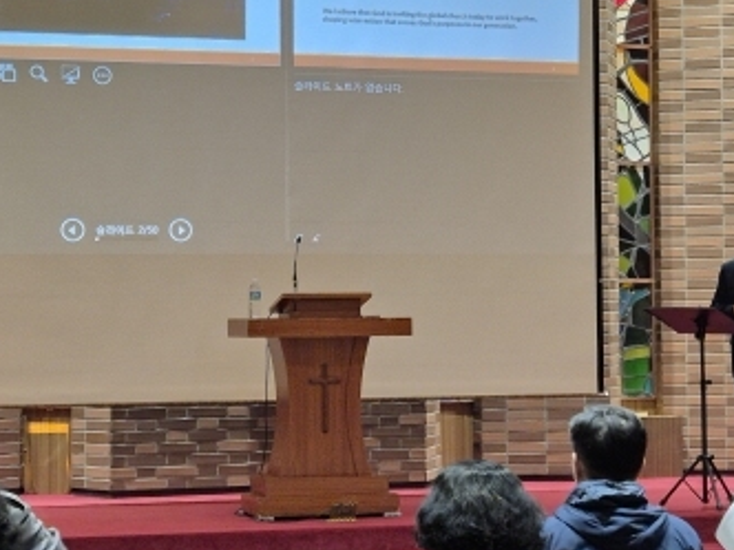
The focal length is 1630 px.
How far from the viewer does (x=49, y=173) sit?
792cm

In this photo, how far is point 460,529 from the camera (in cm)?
316

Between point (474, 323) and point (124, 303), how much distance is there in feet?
5.92

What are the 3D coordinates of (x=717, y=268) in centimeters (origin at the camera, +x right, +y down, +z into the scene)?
(202, -4, 936)

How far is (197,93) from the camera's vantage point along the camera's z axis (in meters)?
8.13

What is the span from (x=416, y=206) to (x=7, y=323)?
2125 mm

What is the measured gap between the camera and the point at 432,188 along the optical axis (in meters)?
8.42

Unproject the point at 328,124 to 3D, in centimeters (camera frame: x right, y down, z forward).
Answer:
(-20, -76, 827)

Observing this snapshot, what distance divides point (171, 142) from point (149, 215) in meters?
0.38

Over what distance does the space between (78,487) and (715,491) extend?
10.7 ft

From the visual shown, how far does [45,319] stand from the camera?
7938mm

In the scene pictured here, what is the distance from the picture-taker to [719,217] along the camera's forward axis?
9.36 m

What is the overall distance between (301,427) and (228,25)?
85.5 inches

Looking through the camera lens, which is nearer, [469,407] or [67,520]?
[67,520]

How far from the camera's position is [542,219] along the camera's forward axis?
8606mm

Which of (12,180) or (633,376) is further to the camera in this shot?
(633,376)

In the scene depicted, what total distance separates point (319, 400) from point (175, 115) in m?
1.86

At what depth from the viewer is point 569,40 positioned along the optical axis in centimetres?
851

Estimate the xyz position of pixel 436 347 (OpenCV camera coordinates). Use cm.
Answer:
(36, 38, 846)

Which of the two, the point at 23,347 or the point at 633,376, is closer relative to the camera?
the point at 23,347

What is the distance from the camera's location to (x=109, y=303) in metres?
8.01
